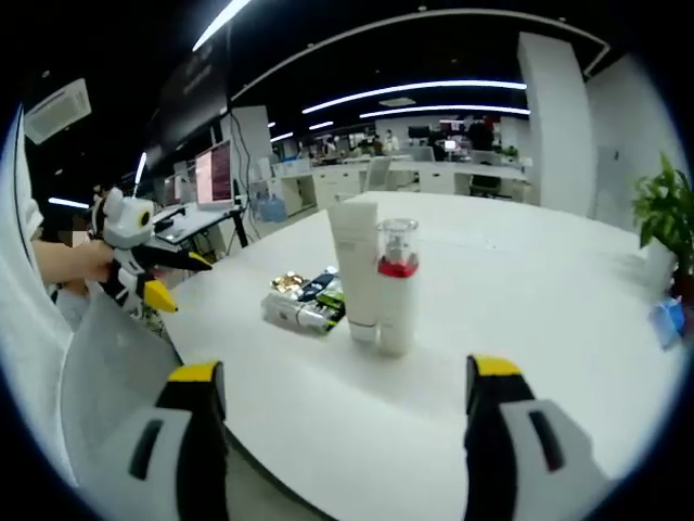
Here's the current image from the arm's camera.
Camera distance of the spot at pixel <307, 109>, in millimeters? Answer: 4735 millimeters
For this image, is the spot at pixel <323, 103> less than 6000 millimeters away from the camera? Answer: Yes
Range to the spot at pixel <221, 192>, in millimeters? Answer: 697 millimeters
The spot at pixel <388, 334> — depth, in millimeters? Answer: 257 millimeters
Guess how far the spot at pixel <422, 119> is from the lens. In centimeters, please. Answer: 473.0 centimeters
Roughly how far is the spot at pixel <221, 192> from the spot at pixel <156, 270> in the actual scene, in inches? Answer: 19.7 inches
